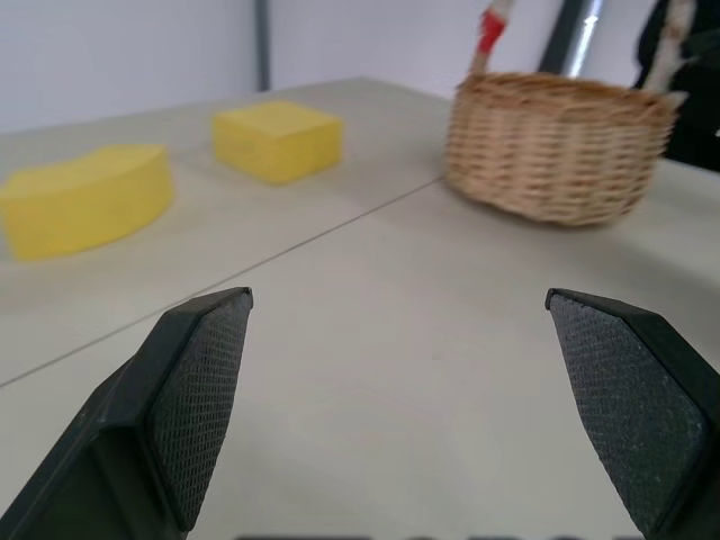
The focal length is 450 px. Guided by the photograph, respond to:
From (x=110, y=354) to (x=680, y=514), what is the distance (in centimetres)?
26.2

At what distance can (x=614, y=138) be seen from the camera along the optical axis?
0.352m

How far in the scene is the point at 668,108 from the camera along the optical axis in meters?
0.365

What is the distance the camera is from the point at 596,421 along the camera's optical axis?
8.3cm

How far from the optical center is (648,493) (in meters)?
0.068

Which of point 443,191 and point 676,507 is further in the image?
point 443,191

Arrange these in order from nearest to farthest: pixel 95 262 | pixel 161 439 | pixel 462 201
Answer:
pixel 161 439, pixel 95 262, pixel 462 201

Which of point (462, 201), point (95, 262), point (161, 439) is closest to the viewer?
point (161, 439)

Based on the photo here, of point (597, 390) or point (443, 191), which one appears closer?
point (597, 390)

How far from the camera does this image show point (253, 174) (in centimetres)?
45.3

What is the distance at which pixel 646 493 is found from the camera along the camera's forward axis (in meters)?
0.068

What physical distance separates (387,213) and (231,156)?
184mm

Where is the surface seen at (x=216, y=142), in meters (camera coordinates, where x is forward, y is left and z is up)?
(0.471, 0.152, 0.137)

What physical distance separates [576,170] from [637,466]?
339 millimetres

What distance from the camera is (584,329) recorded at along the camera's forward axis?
0.087 m

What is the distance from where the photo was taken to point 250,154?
17.43 inches

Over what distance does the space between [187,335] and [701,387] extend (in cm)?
7.6

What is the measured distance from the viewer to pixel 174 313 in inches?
3.03

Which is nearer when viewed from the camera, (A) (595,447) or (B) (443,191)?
(A) (595,447)

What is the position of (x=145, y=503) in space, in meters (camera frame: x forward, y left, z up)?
(0.062, 0.030, -0.033)

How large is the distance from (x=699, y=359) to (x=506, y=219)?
1.176 ft

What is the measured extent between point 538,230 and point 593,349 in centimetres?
33.6

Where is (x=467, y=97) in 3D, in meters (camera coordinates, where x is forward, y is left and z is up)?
(0.402, -0.098, 0.158)
